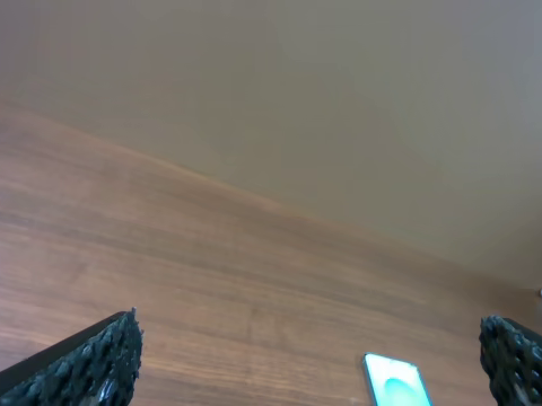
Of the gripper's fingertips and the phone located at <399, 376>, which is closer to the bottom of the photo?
the phone located at <399, 376>
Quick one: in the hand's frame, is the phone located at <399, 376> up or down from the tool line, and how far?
down: 10.5 inches
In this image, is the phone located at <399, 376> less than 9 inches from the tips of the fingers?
no
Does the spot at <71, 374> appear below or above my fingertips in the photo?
below
